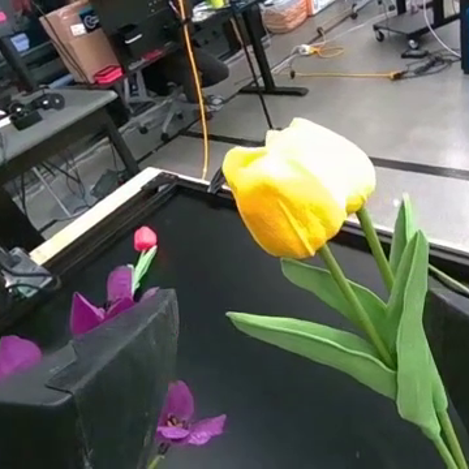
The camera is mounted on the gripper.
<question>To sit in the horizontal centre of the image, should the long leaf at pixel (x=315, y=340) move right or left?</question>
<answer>left</answer>
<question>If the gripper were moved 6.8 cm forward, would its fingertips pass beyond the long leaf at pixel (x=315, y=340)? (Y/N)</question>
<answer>Y.</answer>
